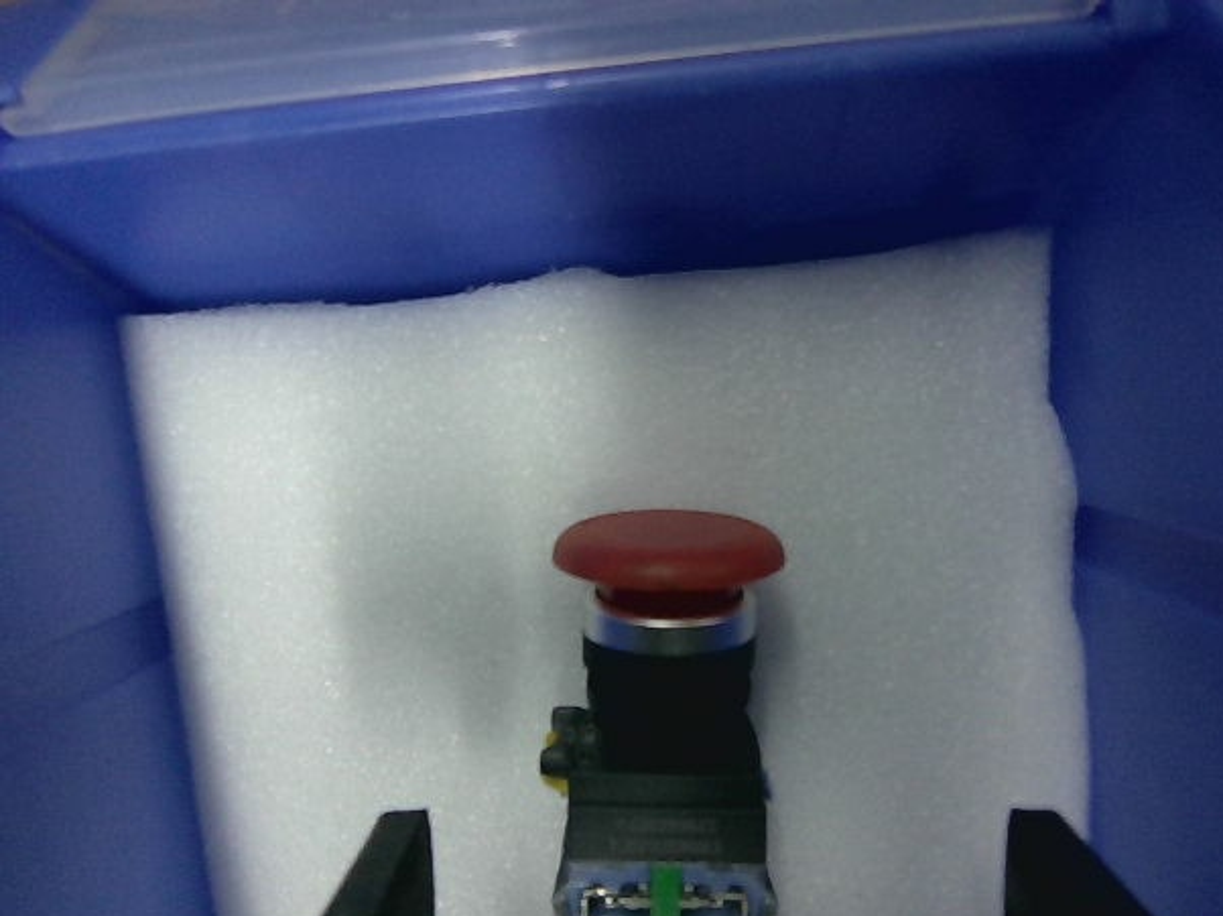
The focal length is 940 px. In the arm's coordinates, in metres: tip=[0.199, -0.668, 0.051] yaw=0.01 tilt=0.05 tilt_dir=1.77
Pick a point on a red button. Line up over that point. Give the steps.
Red button: pixel (669, 693)
Where the gripper would land: (728, 829)
Error right in the picture ≈ -0.009 m
Error up in the picture ≈ 0.025 m
Picture right, in the arm's axes = (cos(yaw), sin(yaw)) = (cos(0.01), sin(0.01)) = (1.000, 0.010)
Picture up, in the arm's axes = (-sin(yaw), cos(yaw)) = (-0.010, 1.000)
Move = error right * picture right + error up * picture up = -0.009 * (1.000, 0.010) + 0.025 * (-0.010, 1.000) = (-0.009, 0.025) m
Target = tip + move = (0.199, -0.668) + (-0.009, 0.025) = (0.190, -0.643) m
Length of the move = sqrt((-0.009)^2 + 0.025^2) = 0.027 m
Already lined up (within 0.02 m)? 0.027 >= 0.02, so no
